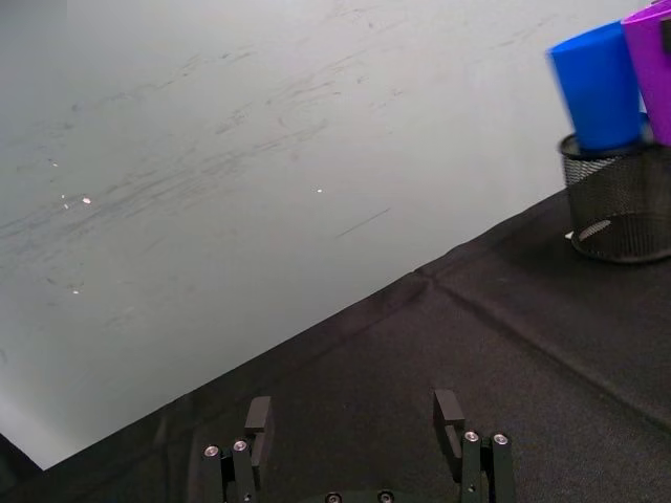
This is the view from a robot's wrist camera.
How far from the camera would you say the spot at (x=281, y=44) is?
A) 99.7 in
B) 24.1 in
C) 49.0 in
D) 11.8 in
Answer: B
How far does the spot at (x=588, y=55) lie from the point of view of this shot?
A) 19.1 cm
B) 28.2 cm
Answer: B
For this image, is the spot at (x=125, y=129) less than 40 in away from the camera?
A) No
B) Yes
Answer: B
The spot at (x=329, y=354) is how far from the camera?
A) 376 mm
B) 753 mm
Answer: A
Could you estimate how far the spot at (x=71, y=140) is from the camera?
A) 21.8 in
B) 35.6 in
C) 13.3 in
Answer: A
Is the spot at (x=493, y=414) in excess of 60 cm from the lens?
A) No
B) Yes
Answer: A
